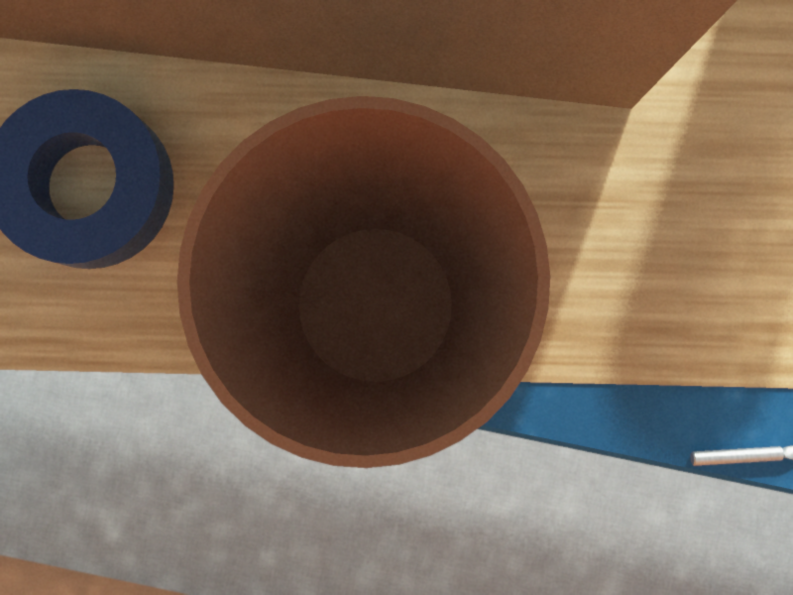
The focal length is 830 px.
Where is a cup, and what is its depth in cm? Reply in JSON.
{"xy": [363, 282], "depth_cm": 31.2}
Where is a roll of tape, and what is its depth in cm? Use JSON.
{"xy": [38, 158], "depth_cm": 30.4}
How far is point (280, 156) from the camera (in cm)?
21.7
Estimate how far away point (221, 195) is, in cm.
20.7
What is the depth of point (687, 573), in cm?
100.5
